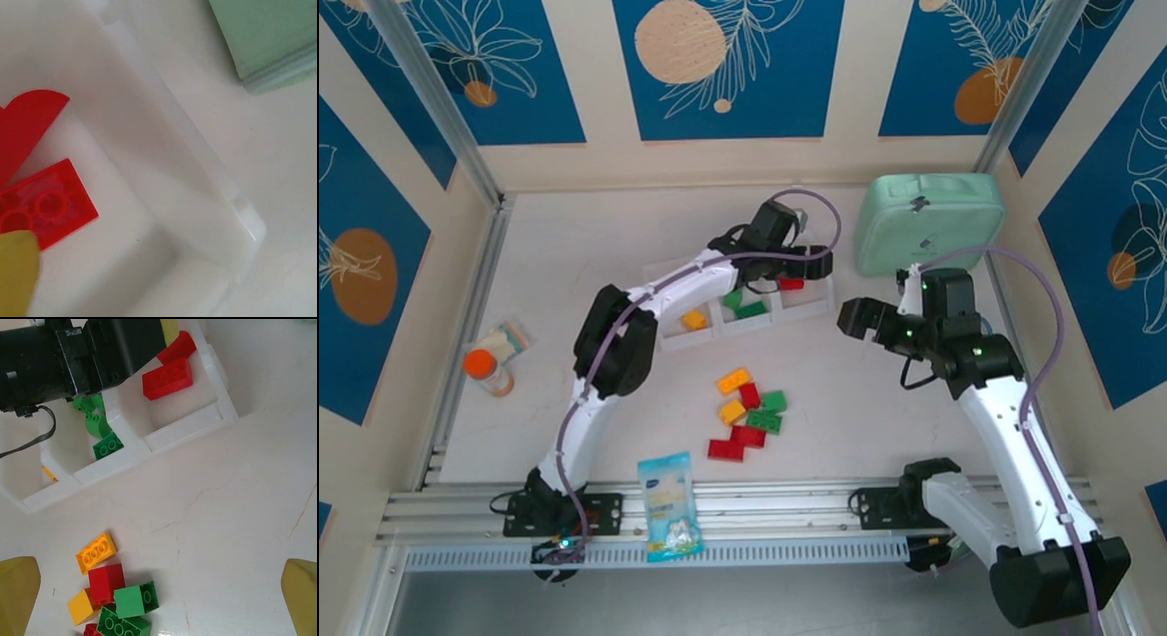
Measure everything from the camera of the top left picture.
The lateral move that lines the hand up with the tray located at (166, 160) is 0.4 inches to the left.
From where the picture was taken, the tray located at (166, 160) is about 6.2 inches away.
